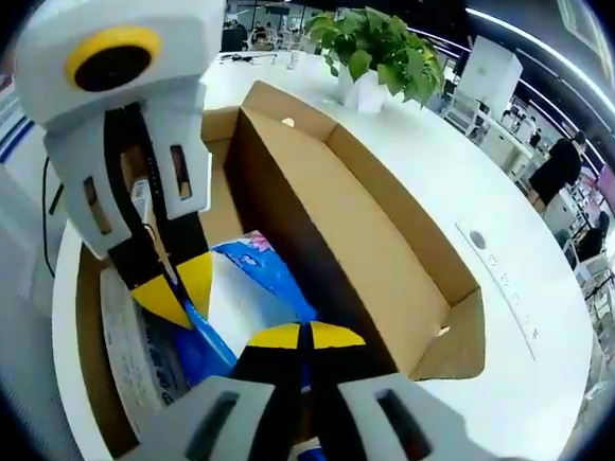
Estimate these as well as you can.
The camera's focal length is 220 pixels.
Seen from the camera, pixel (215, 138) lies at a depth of 0.24 metres.
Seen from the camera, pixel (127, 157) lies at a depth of 0.19 metres.
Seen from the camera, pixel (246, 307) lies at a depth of 0.13 metres.
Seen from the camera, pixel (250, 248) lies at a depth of 0.16 metres.
